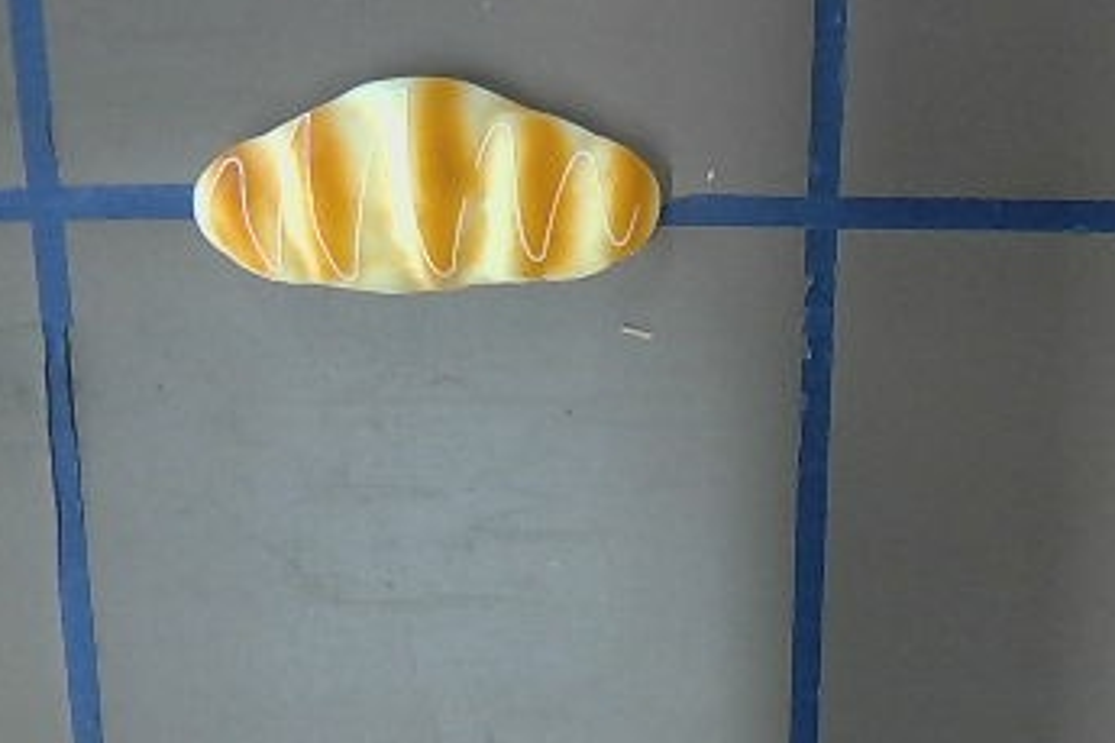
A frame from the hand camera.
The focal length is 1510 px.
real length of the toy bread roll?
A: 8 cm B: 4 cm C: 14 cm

C: 14 cm

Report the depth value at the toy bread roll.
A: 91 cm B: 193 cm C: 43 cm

C: 43 cm

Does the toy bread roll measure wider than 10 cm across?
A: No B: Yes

A: No

